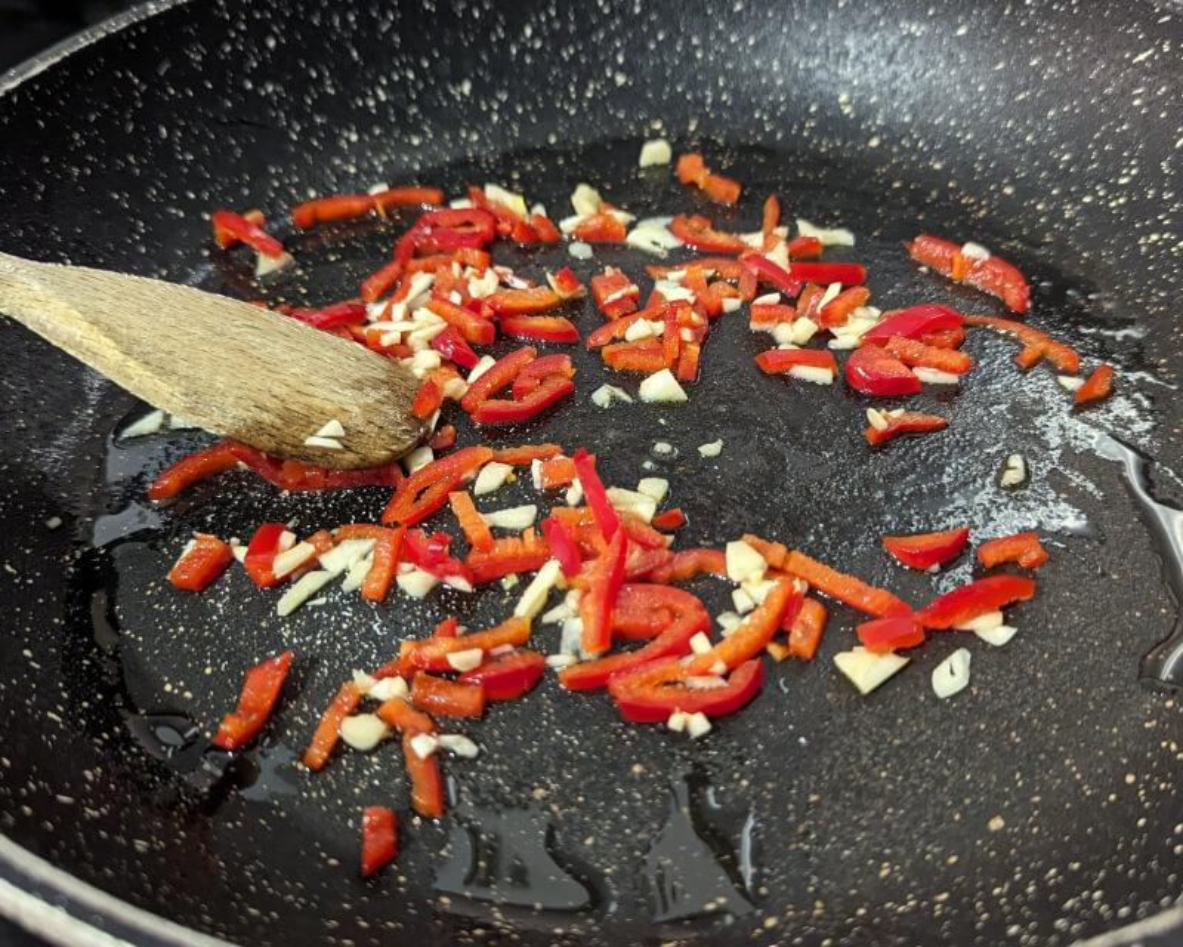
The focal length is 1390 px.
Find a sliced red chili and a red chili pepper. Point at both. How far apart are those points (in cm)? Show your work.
Sliced red chili: at (253, 702), depth: about 28.4 cm
Red chili pepper: at (673, 696), depth: about 27.9 cm
Offset in the image plane: about 8.5 cm
Depth offset = 28.4 - 27.9 = 0.5 cm
Total distance = sqrt(offset in the image plane^2 + depth offset^2) = sqrt(8.5^2 + 0.5^2) = 8.5 cm
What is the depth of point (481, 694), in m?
0.282
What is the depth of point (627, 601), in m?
0.293
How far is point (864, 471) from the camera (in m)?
0.320
